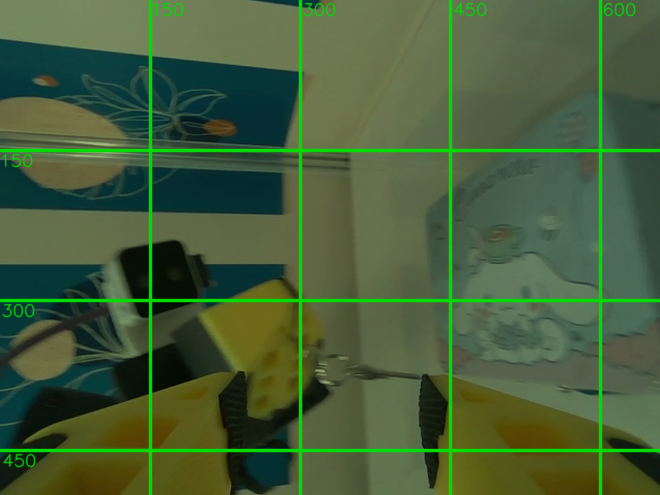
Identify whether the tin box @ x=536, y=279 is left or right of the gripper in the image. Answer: right
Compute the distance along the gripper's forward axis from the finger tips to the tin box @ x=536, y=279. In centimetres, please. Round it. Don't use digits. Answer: eleven centimetres
